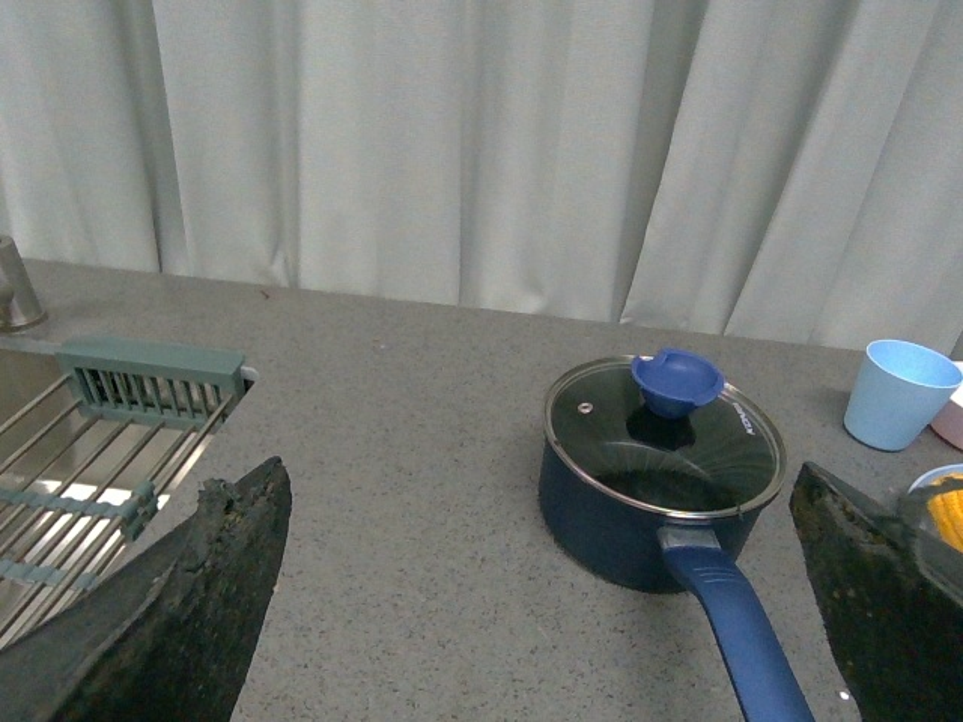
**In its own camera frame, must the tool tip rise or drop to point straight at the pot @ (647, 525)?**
down

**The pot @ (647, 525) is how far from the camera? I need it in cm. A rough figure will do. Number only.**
37

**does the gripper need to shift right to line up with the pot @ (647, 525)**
yes

